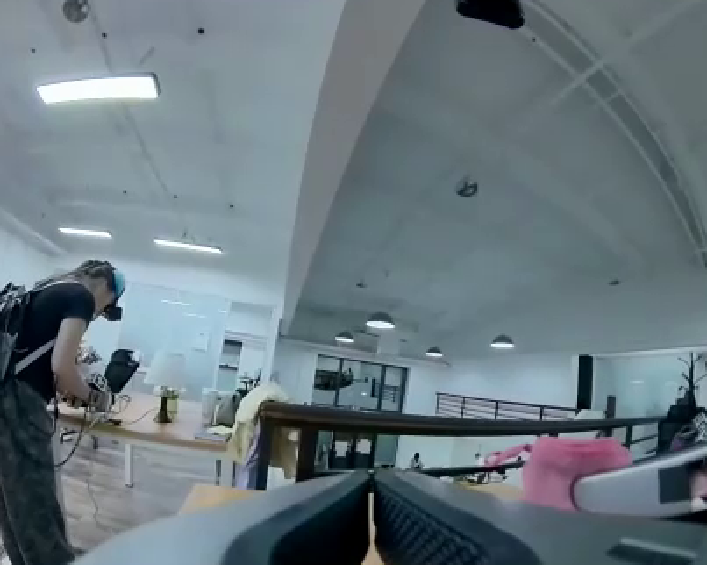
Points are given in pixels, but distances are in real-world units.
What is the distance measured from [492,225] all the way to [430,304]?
2.854 meters

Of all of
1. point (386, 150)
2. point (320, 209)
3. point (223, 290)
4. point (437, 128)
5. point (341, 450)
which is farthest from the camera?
point (341, 450)

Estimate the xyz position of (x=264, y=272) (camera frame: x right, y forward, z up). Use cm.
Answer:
(-189.1, 553.5, 23.8)

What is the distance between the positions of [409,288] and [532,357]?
3559 mm

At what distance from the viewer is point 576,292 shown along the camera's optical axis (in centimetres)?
441.6

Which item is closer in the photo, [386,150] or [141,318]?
[386,150]

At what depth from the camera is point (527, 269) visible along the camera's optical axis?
4205 millimetres

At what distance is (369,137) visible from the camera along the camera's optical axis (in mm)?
2677

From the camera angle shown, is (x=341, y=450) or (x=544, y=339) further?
(x=341, y=450)

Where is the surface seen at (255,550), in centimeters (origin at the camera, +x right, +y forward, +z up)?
(-2.5, 4.1, -6.3)

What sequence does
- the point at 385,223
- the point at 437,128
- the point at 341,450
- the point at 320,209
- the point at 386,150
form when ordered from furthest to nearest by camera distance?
the point at 341,450 → the point at 385,223 → the point at 386,150 → the point at 437,128 → the point at 320,209

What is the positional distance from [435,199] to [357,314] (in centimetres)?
415.2

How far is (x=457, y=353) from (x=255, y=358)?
5.049 m

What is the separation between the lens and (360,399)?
20.301 ft

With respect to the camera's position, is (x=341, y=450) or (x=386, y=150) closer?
(x=386, y=150)

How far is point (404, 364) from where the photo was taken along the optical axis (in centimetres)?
676.8

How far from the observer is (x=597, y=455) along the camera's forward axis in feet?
0.339

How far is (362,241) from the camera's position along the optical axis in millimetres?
4467

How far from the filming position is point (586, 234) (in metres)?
3.076

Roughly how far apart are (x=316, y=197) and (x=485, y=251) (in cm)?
338.5

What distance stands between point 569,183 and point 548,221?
29.52 inches

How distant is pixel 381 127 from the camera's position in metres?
2.540

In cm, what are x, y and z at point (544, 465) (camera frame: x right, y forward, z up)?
(12.4, 11.8, -11.2)
